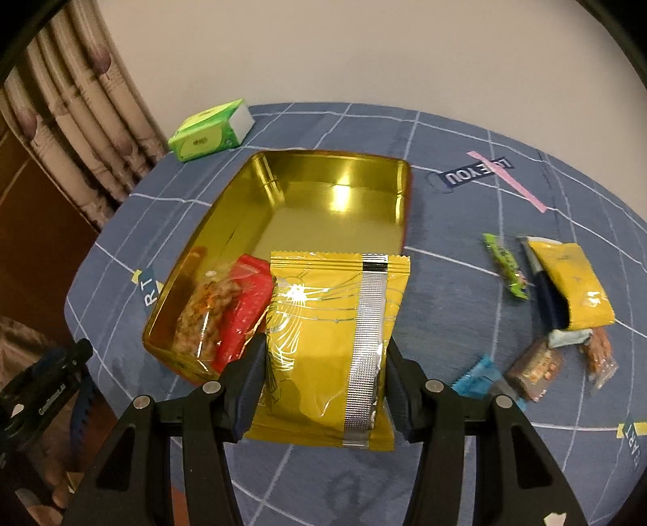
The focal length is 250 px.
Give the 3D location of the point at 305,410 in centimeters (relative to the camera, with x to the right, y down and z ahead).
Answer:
(-0.7, 5.7, 9.5)

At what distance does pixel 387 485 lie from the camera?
0.13m

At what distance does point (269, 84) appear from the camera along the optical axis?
1.320ft

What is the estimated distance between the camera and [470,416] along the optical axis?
0.06 m

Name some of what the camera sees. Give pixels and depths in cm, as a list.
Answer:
- gold tin (243,211): 26.2 cm
- blue cloth (465,227): 21.9 cm
- red packet (243,312): 19.7 cm

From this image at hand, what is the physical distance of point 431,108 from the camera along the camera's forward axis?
1.070 ft

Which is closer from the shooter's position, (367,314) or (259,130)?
(367,314)

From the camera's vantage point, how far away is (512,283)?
0.561 feet

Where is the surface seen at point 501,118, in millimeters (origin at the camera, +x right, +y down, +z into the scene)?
(296, -260, 269)

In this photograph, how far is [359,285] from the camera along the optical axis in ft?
0.39

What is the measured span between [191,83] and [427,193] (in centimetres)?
64.9

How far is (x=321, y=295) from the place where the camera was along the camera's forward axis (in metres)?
0.12

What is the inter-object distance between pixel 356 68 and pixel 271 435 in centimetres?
49.3

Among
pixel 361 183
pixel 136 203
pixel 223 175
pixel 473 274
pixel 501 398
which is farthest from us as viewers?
pixel 136 203

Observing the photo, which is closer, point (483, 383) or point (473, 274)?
point (483, 383)

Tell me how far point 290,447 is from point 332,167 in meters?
0.26

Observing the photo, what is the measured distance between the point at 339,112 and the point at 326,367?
1.380 feet

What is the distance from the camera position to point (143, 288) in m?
0.25
